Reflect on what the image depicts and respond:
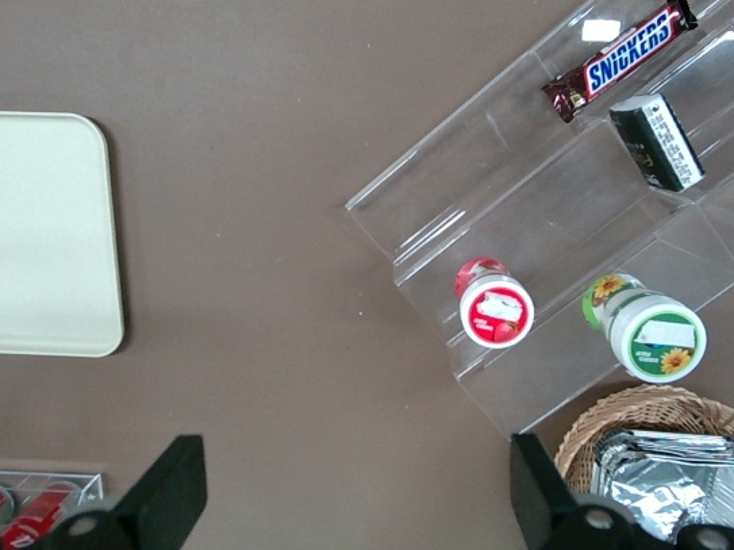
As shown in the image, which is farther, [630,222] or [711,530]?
[630,222]

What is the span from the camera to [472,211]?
53.8 centimetres

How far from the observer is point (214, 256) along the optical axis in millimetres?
574

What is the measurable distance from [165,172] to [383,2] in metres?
0.282

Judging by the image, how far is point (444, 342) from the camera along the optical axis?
57.9 cm

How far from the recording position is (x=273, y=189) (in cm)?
55.0

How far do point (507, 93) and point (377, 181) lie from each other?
6.17 inches

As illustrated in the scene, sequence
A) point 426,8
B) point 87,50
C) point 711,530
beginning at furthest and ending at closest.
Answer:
1. point 87,50
2. point 426,8
3. point 711,530

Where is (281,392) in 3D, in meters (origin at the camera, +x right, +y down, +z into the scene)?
(-0.097, 0.135, 0.610)

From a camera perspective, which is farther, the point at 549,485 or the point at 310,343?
the point at 310,343

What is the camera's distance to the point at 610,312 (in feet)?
1.134

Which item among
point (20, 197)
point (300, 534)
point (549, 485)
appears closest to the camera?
point (549, 485)

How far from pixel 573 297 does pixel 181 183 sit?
406mm

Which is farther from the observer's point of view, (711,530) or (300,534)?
(300,534)

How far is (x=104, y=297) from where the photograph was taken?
1.945 feet

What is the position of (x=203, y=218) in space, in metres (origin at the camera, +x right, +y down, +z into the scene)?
(-0.174, -0.061, 0.564)

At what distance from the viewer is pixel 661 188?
403 mm

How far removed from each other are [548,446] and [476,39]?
456 mm

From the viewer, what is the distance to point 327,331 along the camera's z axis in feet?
1.925

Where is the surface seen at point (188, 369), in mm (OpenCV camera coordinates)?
(-204, 108, 611)

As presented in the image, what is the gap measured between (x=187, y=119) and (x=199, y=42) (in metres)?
0.077

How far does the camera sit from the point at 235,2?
1.658 ft

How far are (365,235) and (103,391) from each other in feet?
1.187
